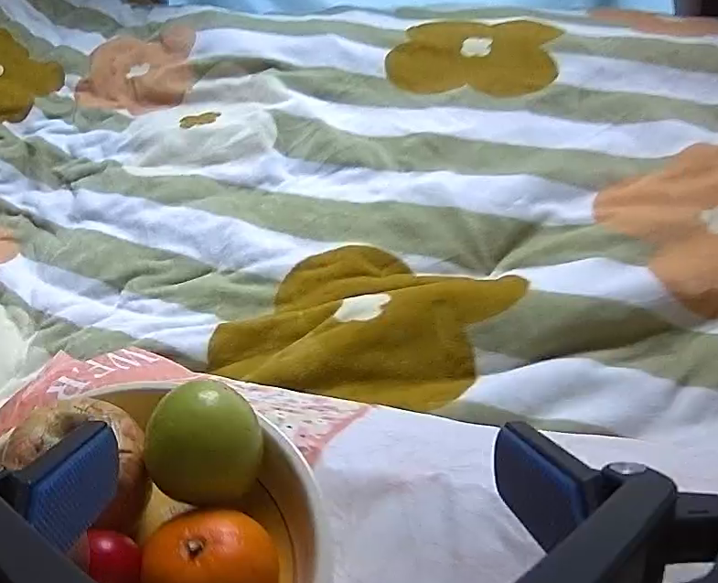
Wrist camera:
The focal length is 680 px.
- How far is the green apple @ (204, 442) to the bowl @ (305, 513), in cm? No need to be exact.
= 5
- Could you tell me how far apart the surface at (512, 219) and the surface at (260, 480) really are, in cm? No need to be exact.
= 51
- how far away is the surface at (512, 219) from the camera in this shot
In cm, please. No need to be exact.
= 73
